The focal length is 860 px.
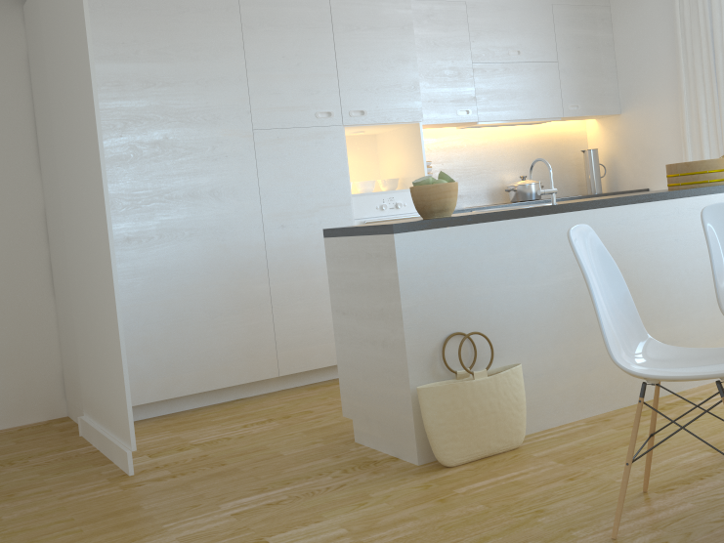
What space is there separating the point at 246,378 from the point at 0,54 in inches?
92.0

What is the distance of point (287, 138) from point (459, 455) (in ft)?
8.01

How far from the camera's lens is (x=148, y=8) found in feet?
15.4

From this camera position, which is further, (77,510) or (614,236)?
(614,236)

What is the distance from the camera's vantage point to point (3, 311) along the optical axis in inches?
193

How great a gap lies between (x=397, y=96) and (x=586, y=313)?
7.28ft

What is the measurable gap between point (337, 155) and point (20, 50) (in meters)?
1.95

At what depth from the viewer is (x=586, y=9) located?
6553 mm

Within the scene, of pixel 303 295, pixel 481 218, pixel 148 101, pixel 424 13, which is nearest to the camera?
pixel 481 218

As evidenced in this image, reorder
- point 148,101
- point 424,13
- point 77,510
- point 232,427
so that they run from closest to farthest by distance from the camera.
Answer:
point 77,510 → point 232,427 → point 148,101 → point 424,13

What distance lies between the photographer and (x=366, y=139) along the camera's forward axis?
19.8ft

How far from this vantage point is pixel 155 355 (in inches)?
186

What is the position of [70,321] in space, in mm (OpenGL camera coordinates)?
(-1578, -271, -4696)

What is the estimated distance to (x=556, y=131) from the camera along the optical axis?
22.7 feet

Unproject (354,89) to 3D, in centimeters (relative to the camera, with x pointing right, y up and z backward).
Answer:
(-5, 113, -533)

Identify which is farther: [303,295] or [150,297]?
[303,295]

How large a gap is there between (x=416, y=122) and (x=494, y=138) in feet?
4.03

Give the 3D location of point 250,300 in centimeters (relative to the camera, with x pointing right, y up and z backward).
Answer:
(-64, -16, -500)

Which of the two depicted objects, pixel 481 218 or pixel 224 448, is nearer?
pixel 481 218

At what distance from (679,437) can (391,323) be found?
47.6 inches

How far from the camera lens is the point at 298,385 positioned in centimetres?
526

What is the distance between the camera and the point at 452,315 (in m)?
3.51

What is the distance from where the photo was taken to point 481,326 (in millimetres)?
3577
